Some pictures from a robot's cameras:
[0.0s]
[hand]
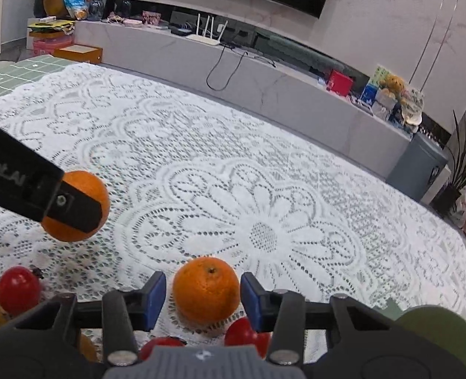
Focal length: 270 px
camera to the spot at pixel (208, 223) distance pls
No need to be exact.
25 cm
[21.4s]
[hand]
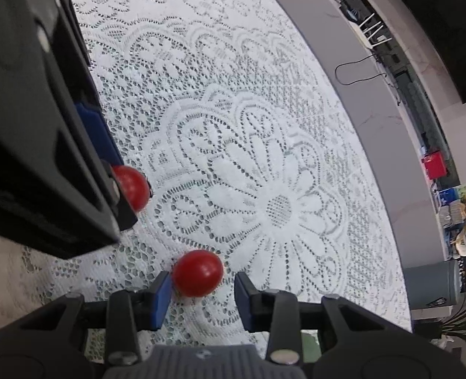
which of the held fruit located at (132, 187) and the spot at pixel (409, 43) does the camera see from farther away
the spot at pixel (409, 43)
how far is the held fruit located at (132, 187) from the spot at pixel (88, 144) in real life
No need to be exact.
7 cm
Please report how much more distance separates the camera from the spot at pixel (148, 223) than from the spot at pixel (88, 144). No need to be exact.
10 cm
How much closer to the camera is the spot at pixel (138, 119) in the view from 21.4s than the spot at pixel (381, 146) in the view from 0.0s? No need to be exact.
132 cm
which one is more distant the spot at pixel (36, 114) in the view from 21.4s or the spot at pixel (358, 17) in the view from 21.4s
the spot at pixel (358, 17) in the view from 21.4s
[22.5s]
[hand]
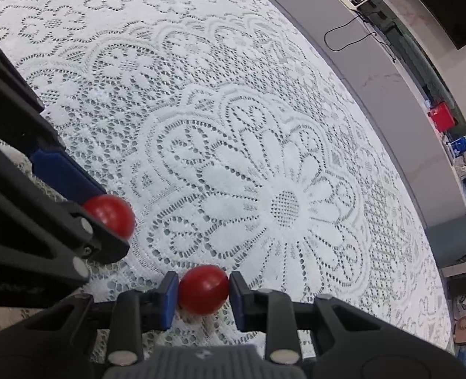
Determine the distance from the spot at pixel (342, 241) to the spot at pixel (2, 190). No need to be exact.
27 cm
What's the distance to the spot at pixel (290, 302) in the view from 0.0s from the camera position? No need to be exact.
9 cm
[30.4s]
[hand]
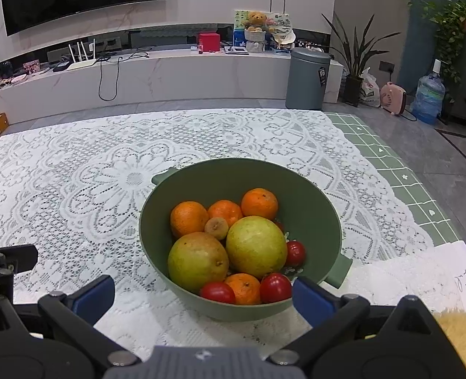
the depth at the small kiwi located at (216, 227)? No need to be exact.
30 cm
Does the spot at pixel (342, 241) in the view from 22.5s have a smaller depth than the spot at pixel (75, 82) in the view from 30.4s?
yes
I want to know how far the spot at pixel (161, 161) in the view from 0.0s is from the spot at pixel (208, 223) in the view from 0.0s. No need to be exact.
10 cm
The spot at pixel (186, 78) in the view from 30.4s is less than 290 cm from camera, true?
yes
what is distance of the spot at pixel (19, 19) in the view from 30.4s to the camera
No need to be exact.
125 cm
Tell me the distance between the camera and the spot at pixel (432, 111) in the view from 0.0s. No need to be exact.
150 cm
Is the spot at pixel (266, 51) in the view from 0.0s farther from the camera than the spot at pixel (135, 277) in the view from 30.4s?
yes
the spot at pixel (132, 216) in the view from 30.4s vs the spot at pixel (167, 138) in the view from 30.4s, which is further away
the spot at pixel (167, 138) in the view from 30.4s
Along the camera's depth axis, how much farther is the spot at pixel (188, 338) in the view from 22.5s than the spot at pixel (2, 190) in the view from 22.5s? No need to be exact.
10 cm
